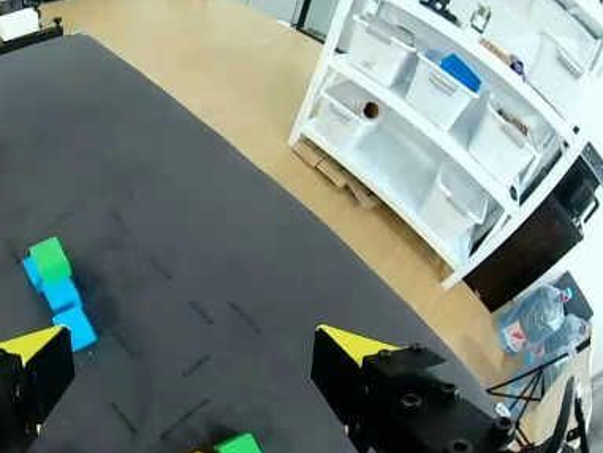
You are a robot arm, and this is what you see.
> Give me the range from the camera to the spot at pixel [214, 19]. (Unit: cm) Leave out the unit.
258.3
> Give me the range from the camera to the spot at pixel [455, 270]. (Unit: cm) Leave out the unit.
148.9
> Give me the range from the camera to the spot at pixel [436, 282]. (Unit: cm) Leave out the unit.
155.7
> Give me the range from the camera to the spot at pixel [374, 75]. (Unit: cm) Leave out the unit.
132.5
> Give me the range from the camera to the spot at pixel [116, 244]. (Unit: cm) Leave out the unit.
32.9
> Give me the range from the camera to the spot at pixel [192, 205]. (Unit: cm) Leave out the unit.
40.1
